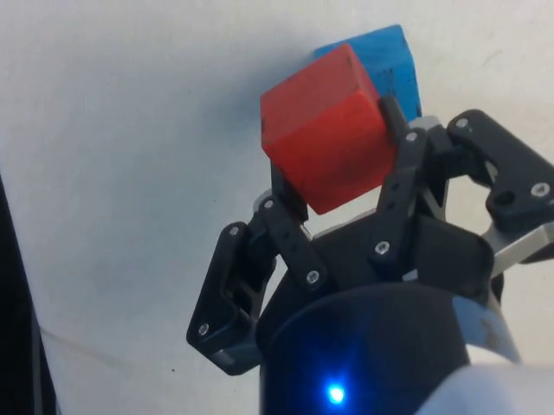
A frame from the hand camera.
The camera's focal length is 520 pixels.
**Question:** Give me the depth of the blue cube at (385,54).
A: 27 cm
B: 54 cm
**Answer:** A

